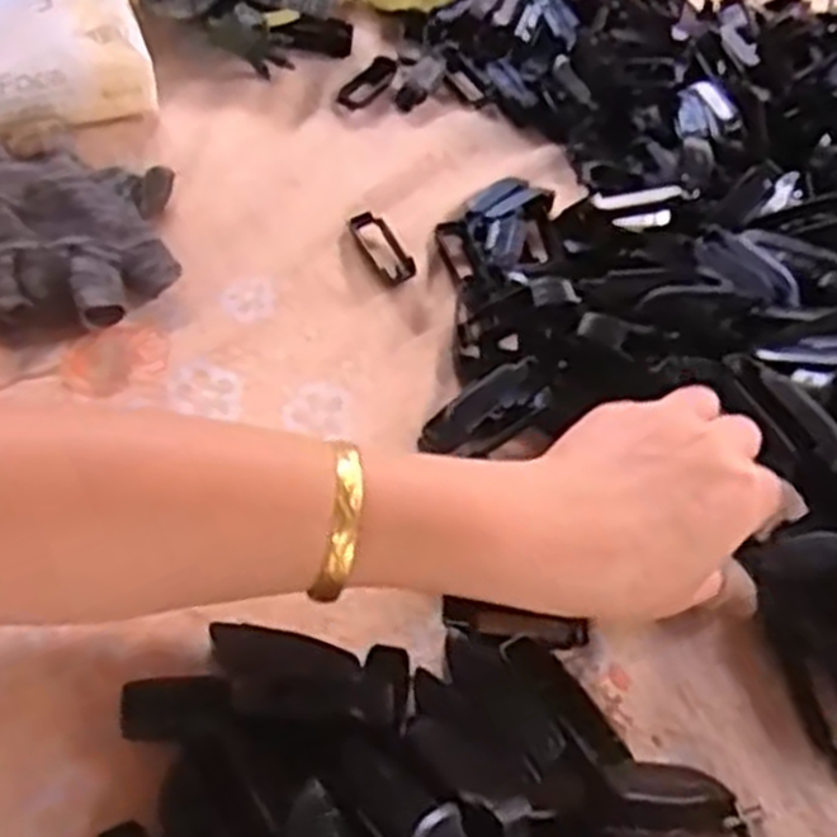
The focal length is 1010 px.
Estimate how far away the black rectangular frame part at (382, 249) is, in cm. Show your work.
Edge pixels: (354, 214), (406, 283)
Real span ≈ 4.4 cm
Span in pixels = √((406 - 354)² + (283 - 214)²) = 86 px
Depth = focal length · real span / span in pixels = 1010 · 4.4 / 86 = 51.7 cm
